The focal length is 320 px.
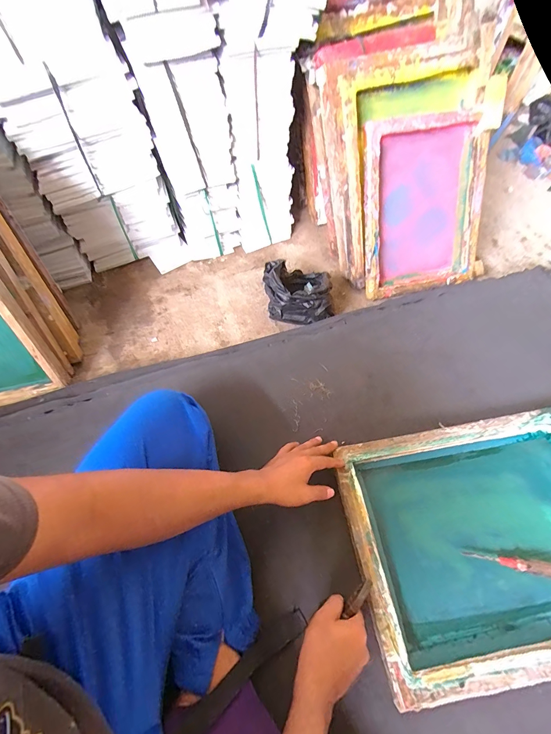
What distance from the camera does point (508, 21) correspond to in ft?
3.349

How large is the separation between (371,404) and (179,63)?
2.365ft

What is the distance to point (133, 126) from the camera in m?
0.718

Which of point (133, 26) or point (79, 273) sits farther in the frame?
point (79, 273)

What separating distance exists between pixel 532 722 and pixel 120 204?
4.012 ft

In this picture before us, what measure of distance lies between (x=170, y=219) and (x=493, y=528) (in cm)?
102.8

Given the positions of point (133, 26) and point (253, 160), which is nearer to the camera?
point (133, 26)

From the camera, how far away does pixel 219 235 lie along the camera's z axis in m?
0.926

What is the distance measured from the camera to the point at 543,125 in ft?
3.421

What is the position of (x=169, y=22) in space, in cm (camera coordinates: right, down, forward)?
(-16.8, -54.4, 51.2)

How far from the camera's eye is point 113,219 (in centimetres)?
86.3

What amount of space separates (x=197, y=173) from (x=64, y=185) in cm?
31.8

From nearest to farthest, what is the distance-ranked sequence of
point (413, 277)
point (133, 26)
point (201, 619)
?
point (201, 619)
point (133, 26)
point (413, 277)

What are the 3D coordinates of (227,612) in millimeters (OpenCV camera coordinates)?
(-70, 360, 474)

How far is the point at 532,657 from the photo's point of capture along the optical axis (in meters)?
0.451

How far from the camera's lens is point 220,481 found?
46.4 centimetres

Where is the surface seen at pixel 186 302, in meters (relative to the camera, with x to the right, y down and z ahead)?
(-0.247, -0.181, 0.904)

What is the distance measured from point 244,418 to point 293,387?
122 millimetres

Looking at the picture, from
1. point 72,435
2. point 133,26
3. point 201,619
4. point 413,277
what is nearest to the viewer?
point 201,619

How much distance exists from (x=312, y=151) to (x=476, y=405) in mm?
747

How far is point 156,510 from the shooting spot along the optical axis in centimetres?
39.0

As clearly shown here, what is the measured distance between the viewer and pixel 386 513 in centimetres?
58.5

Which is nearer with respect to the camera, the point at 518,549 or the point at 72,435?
the point at 518,549
